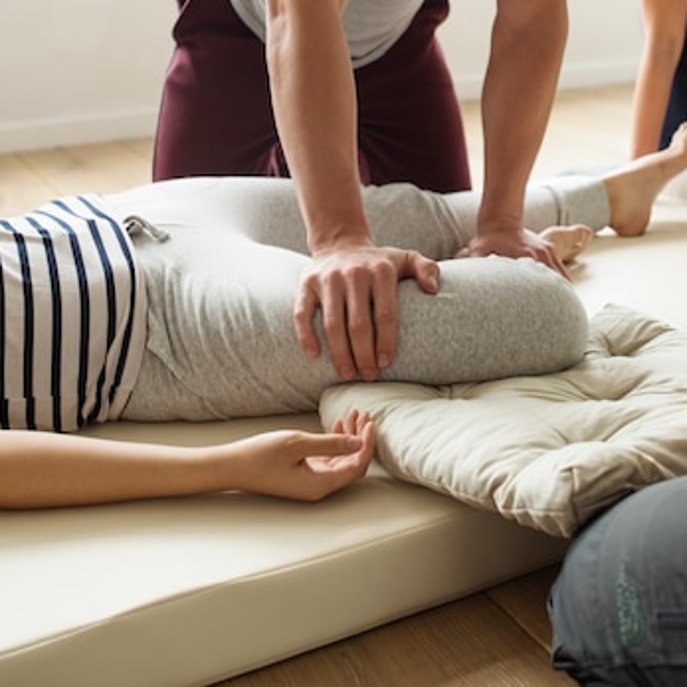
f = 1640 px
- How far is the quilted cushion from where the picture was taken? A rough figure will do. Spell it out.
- one hundred sixty-three centimetres
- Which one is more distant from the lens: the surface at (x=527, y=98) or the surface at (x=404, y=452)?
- the surface at (x=527, y=98)
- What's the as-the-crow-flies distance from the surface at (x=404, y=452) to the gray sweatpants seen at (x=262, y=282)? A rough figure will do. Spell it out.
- twenty-six centimetres
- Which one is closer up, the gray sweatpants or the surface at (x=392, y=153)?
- the gray sweatpants
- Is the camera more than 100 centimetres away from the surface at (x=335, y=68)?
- yes
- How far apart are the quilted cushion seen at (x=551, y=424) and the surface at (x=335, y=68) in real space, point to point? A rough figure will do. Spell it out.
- forty-six centimetres
